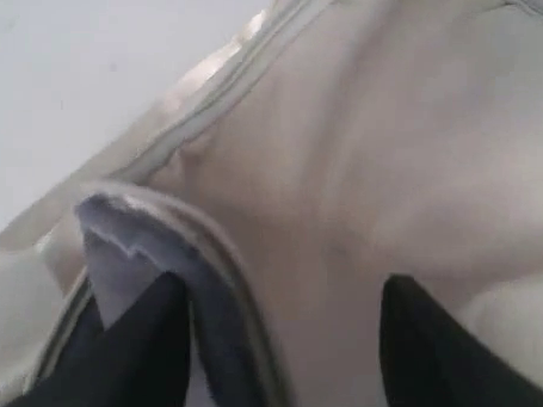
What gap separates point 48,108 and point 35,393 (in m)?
0.421

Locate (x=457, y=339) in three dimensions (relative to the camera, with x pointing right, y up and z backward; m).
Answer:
(0.029, -0.021, -0.095)

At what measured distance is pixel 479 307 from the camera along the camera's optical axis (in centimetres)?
24.9

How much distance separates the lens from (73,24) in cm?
51.3

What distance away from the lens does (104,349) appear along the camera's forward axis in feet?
0.290

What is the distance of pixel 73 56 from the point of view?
49.1cm

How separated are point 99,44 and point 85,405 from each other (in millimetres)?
469

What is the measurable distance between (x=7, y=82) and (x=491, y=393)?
482 millimetres

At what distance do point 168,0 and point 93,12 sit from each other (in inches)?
2.66

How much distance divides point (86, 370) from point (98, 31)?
0.476 meters

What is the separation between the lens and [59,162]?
425 mm

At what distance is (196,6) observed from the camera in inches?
20.47

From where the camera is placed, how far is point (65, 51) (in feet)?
1.625

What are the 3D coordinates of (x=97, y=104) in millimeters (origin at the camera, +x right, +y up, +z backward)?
(-137, 78, -461)

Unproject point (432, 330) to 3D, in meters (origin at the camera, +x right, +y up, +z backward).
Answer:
(0.027, -0.021, -0.102)

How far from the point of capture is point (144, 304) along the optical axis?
0.107 meters

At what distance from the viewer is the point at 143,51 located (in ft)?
1.615
